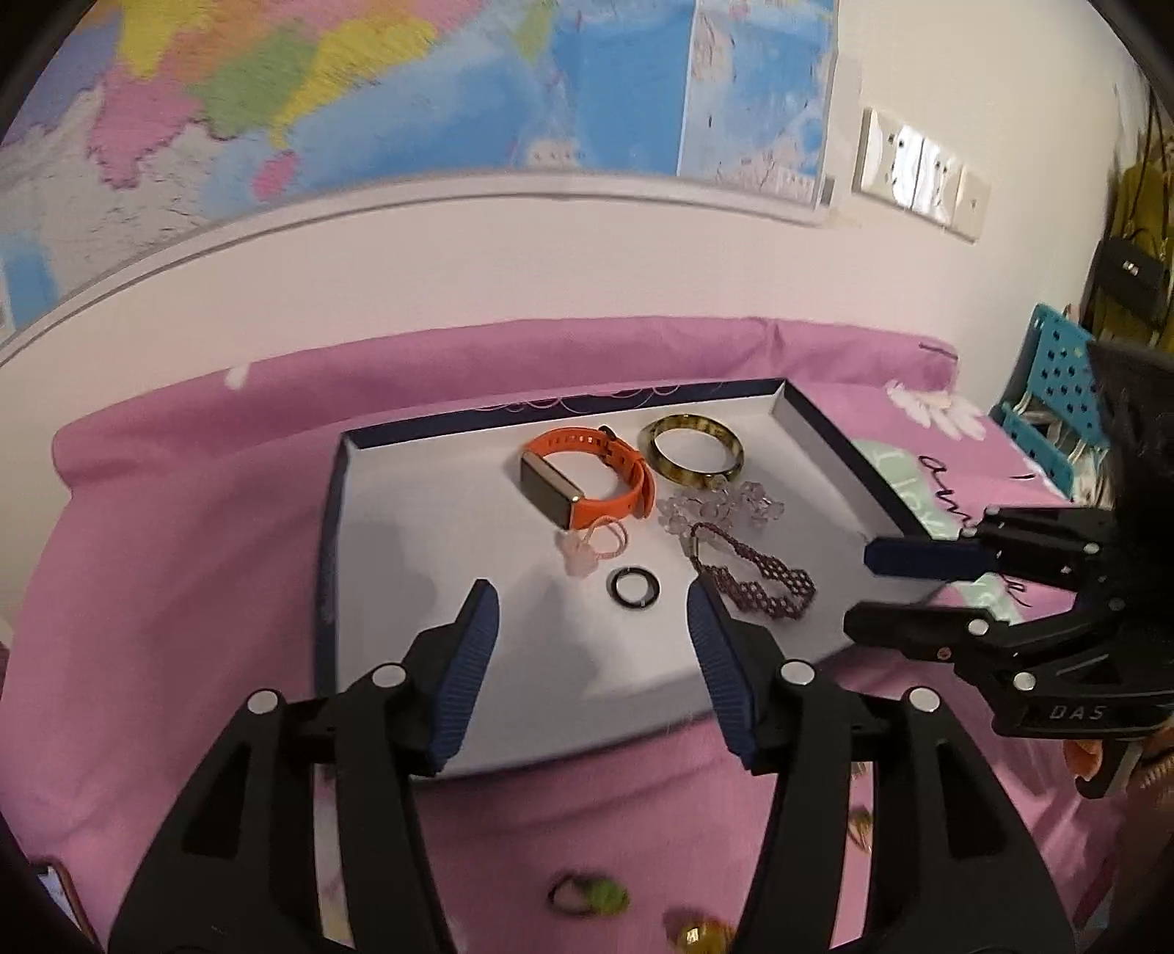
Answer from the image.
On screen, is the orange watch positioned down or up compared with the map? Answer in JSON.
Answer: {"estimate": "down"}
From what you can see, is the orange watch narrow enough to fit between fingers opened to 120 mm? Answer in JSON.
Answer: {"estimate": true}
